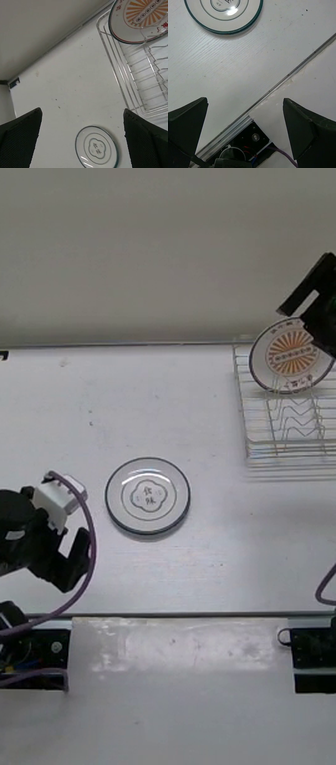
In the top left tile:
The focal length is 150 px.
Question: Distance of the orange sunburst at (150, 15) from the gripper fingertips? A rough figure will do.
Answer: approx. 36 cm

